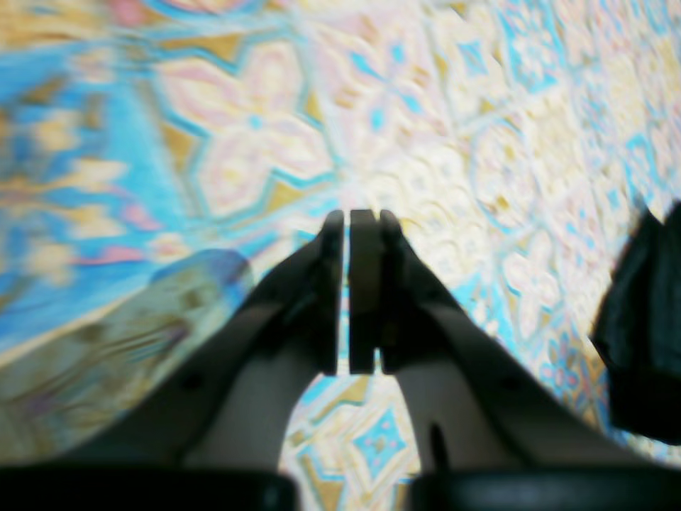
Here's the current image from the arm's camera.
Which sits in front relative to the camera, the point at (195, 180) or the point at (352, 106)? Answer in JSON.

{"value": "point at (195, 180)"}

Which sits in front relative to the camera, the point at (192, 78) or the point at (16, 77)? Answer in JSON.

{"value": "point at (16, 77)"}

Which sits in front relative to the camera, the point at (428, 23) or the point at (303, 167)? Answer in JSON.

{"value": "point at (303, 167)"}

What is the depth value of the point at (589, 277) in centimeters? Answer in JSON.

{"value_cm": 35.1}

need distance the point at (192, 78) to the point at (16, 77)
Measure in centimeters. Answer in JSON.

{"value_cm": 5.8}

